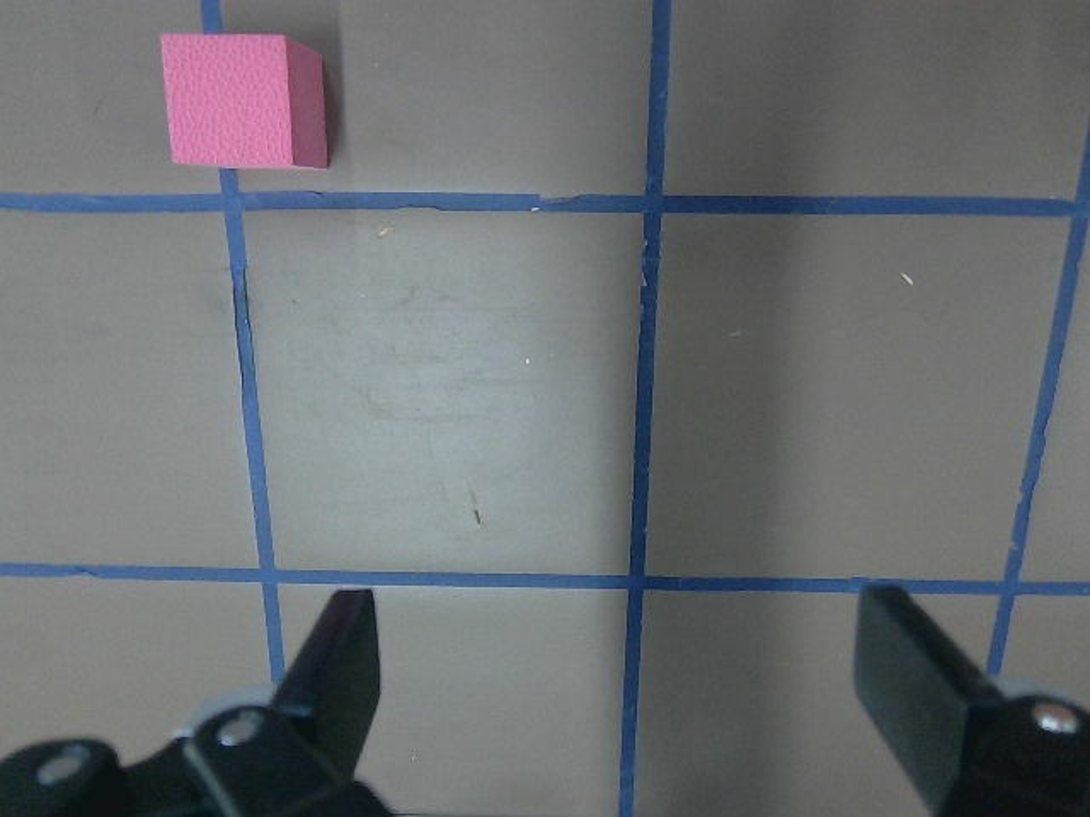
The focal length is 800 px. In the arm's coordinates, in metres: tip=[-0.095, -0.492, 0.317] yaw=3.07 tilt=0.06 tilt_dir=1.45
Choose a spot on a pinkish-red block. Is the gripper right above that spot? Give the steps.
Pinkish-red block: pixel (244, 92)
Spot straight below the gripper: (592, 325)
Error right in the image ≈ -0.166 m
Error up in the image ≈ 0.126 m
Image right, in the arm's axes = (cos(yaw), sin(yaw)) = (cos(3.07), sin(3.07)) = (-0.997, 0.072)
Image up, in the arm's axes = (-sin(yaw), cos(yaw)) = (-0.072, -0.997)
Move = error right · image right + error up · image up = -0.166 · (-0.997, 0.072) + 0.126 · (-0.072, -0.997) = (0.156, -0.138) m
Goal = tip + move = (-0.095, -0.492) + (0.156, -0.138) = (0.061, -0.630) m
Distance to move = √(0.156² + (-0.138)²) = 0.208 m
Lined up (within 0.02 m)? 0.208 ≥ 0.02, so no
